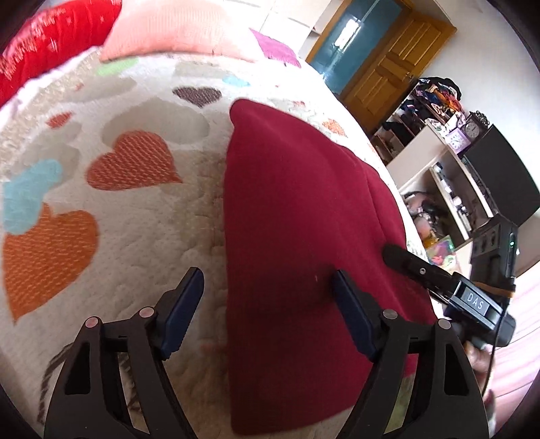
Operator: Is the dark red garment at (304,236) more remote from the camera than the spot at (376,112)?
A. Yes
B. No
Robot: B
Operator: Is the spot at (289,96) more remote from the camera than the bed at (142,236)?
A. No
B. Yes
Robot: B
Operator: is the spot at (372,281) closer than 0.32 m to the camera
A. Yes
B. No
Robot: A
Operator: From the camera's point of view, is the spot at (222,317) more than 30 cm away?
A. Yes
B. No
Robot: B
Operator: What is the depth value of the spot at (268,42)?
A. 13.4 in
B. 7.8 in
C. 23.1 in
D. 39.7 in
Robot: C
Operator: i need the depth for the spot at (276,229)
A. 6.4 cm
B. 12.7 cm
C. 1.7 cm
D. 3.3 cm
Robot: B
